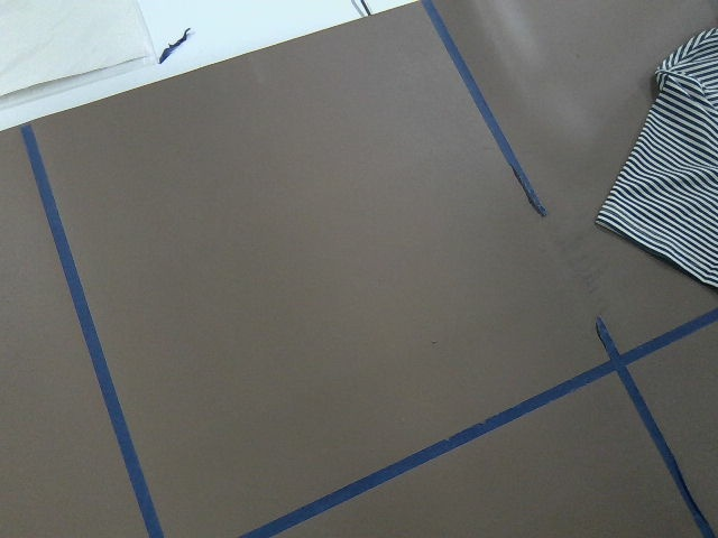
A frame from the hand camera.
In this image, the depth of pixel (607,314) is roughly 465 mm.
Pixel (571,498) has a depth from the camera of 423 mm.
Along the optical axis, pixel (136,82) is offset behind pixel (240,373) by 165 mm.
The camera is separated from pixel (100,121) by 469 mm.
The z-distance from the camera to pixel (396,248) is 463 mm.
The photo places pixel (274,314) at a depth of 440 mm.
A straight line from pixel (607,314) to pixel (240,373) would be 323 mm long.
